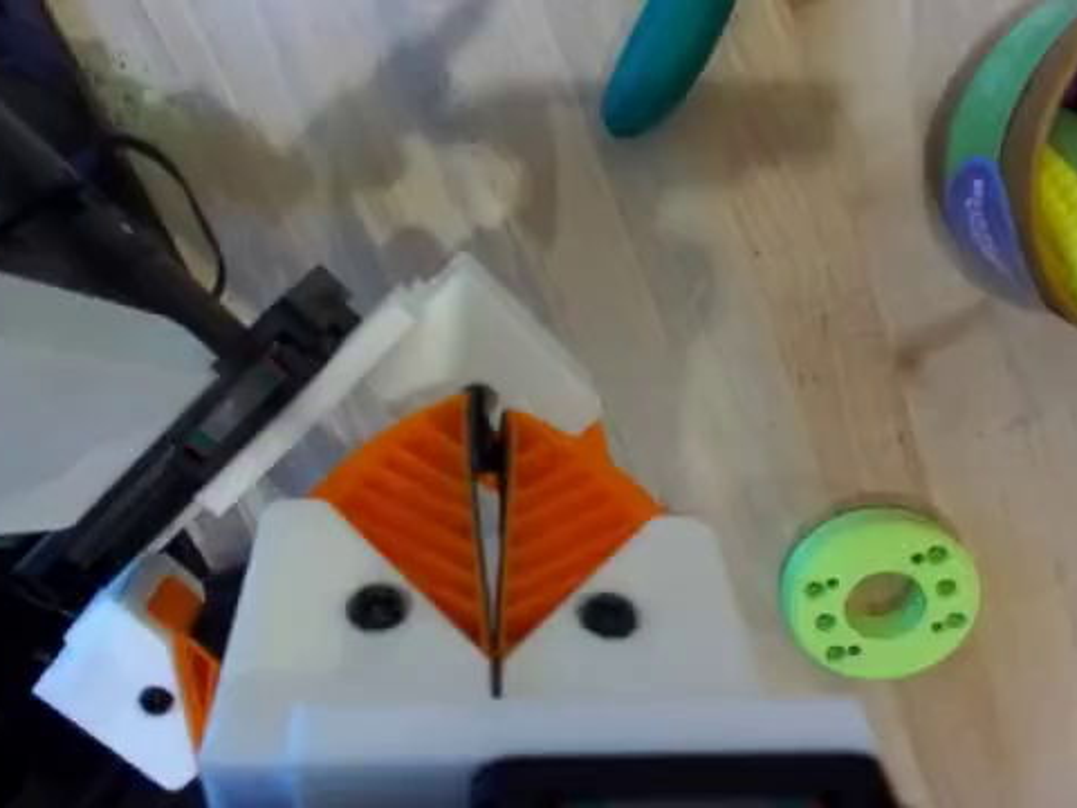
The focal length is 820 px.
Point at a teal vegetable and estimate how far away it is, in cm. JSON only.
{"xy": [672, 54], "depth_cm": 31.2}
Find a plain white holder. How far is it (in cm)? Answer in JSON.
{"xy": [454, 326], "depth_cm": 20.4}
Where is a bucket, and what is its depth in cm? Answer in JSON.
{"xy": [977, 138], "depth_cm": 29.2}
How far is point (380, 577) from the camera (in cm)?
14.6
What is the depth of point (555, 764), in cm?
10.2
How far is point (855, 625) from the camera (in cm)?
40.5
